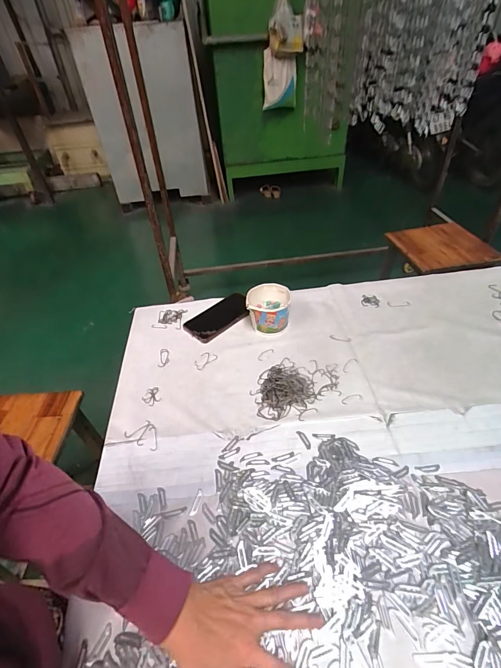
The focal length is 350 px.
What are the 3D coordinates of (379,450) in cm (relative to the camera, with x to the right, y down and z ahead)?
(19.7, 17.9, 53.4)

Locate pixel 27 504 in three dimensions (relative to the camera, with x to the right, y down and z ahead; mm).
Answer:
(-187, 142, 292)

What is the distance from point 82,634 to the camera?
0.39 m

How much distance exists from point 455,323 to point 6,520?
805mm

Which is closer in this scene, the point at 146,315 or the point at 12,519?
the point at 12,519

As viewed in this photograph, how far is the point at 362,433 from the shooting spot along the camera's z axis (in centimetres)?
55.9

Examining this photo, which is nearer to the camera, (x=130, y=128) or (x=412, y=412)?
(x=412, y=412)

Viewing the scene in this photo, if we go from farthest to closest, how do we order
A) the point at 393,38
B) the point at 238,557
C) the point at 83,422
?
the point at 393,38
the point at 83,422
the point at 238,557

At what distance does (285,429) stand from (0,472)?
39.3cm

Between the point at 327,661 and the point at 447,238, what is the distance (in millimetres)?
1543

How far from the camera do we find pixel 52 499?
12.09 inches

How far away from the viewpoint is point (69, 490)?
0.32m

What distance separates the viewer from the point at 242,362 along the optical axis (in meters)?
0.69

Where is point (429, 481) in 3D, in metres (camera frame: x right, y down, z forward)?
(0.255, 0.210, 0.497)

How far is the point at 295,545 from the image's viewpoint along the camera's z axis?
44.2cm

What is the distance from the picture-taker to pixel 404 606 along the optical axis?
0.40 m

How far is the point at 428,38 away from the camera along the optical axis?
145.0cm

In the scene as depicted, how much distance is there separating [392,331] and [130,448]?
1.828 ft

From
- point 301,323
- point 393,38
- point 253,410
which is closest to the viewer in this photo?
point 253,410

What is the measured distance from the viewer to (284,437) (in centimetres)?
56.4

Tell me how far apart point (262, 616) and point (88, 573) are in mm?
182

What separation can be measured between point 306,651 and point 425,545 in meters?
0.19

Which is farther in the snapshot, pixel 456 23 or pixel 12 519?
pixel 456 23
